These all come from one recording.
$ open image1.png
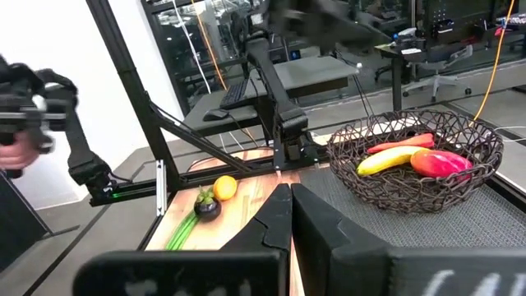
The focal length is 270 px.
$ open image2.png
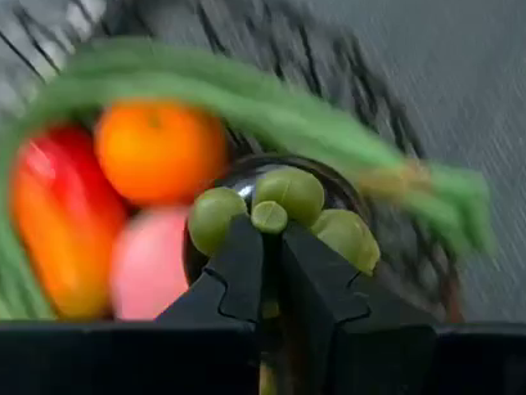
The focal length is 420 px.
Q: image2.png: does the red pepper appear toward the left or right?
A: Left.
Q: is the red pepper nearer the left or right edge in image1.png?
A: Right.
